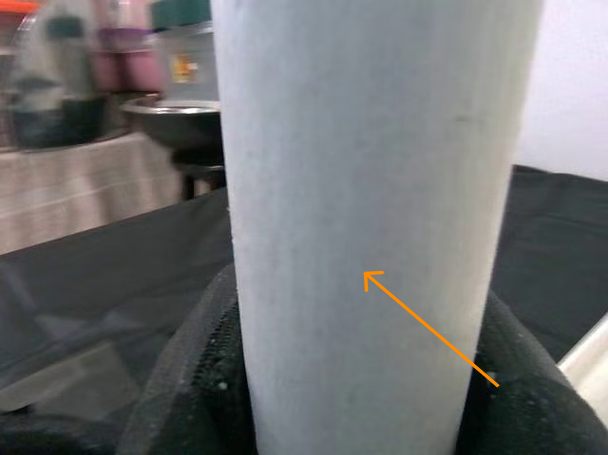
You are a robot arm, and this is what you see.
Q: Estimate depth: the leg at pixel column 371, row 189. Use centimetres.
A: 4.9
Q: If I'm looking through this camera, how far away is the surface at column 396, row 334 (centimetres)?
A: 5.3
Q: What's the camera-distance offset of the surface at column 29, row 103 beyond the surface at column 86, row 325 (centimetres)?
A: 60.5
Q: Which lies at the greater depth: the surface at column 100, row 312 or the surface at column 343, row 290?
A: surface at column 100, row 312
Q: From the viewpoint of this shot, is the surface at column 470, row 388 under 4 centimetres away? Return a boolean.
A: False
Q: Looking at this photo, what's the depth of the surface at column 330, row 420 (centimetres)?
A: 5.6
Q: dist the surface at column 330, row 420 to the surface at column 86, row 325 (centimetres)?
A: 27.2
